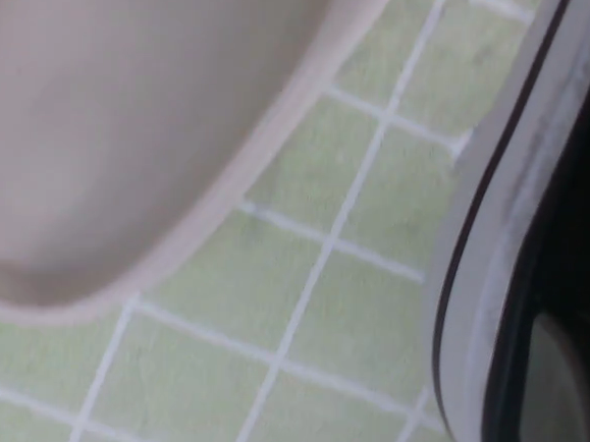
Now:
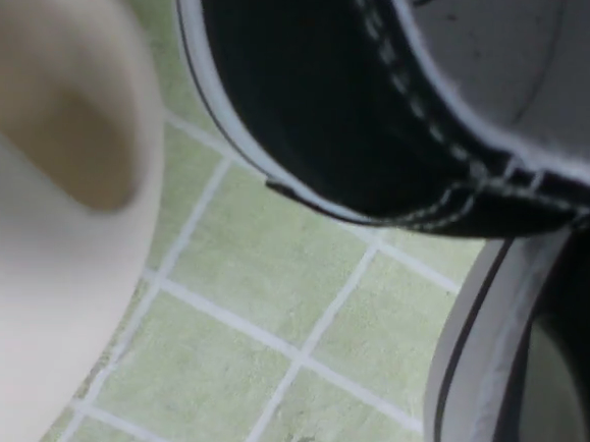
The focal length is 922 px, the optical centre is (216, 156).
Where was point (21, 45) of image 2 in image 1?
out of view
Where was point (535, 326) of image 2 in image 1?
on the gripper
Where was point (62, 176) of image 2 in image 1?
out of view
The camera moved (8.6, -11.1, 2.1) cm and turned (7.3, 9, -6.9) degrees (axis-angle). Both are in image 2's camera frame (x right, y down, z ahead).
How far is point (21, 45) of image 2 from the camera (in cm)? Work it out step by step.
Same point in image 1: out of view, so can't triangulate
Depth by eye: about 22.2 cm
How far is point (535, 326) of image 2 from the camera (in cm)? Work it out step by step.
Same point in image 1: it moves with the camera, so can't triangulate
Depth by eye: about 11.8 cm
